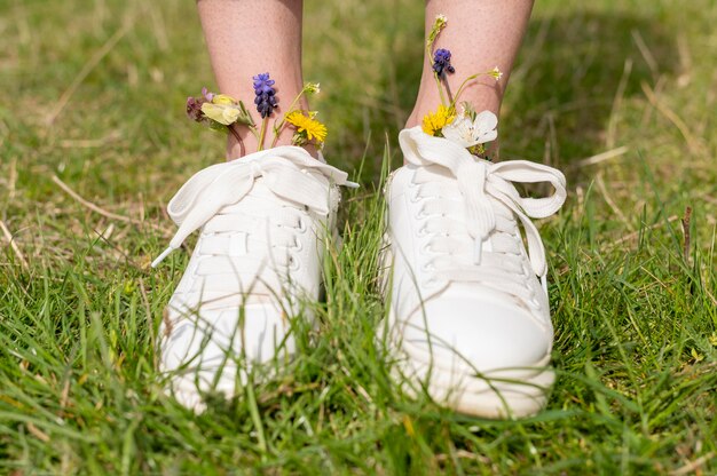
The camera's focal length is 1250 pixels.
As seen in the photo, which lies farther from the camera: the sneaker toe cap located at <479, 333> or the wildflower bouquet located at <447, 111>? the wildflower bouquet
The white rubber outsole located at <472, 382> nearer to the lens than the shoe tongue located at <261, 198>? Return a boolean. true
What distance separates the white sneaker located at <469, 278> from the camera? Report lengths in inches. approximately 31 in
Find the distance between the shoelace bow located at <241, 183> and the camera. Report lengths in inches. approximately 34 in
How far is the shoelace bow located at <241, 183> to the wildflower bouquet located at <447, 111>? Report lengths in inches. approximately 6 in
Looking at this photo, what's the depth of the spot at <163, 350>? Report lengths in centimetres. approximately 78 cm
